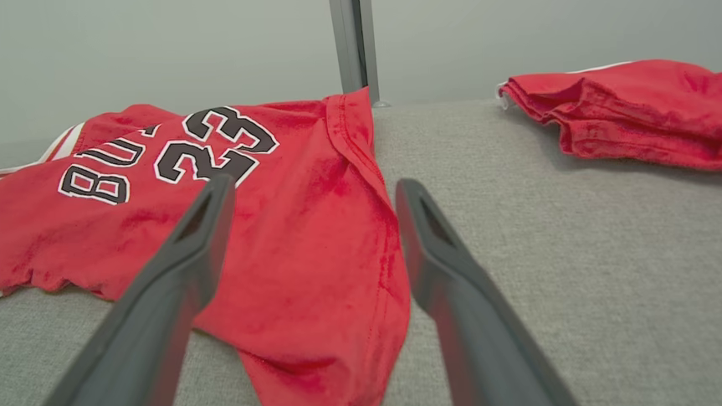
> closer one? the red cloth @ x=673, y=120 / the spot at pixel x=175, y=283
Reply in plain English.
The spot at pixel x=175, y=283 is closer to the camera.
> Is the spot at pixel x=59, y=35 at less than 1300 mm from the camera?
yes
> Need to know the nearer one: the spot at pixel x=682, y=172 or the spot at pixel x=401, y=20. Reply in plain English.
The spot at pixel x=682, y=172 is the nearer one.
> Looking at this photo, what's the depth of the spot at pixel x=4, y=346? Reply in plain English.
The depth is 212 mm.
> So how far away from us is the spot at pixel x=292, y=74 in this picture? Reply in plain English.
693 mm from the camera.
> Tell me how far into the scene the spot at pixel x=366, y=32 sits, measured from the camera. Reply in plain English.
Roughly 643 mm.
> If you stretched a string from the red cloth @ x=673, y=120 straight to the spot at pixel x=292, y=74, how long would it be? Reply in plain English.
Around 560 mm, point to point.
